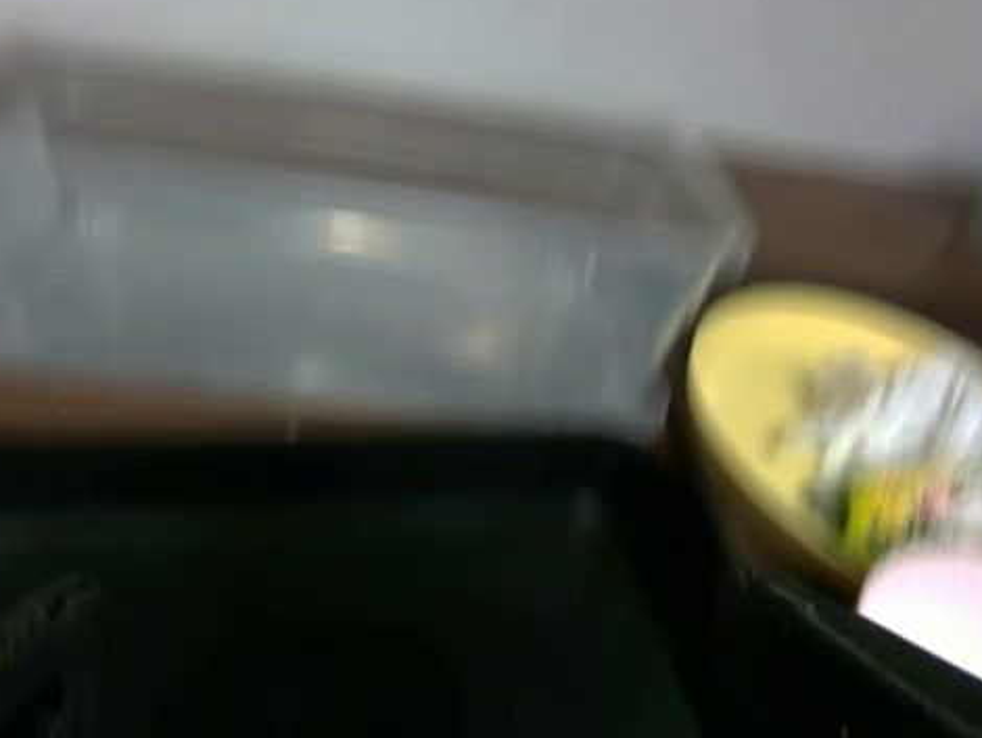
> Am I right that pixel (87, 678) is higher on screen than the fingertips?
no
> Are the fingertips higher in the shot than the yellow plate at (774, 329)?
no
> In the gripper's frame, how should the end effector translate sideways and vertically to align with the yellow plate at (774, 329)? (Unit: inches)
right by 7.8, down by 2.8
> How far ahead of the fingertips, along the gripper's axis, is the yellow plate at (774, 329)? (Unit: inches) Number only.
10.5
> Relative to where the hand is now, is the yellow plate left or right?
right
